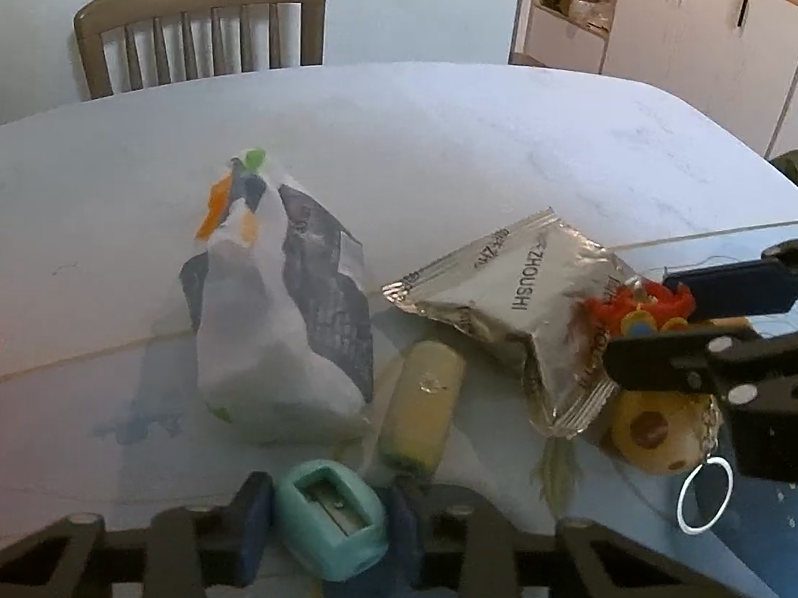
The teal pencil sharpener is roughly 3.2cm across.
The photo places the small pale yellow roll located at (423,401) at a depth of 17.9cm.
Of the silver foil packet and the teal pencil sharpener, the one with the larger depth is the silver foil packet.
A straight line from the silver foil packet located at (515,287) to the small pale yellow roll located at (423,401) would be 5.8cm long.
